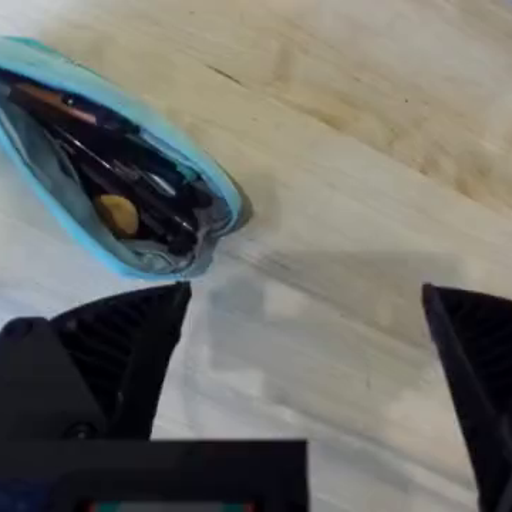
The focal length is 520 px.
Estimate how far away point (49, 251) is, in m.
0.417
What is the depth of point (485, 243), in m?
0.450
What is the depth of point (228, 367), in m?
0.427
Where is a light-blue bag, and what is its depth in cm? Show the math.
Location: (141, 258)
Edges: (38, 197), (124, 94)
Span in pixels = √((124 − 38)² + (197 − 94)²) = 134 px
True span ≈ 8.5 cm
Distance = focal length × true span ÷ span in pixels = 520 × 8.5 ÷ 134 = 33.0 cm
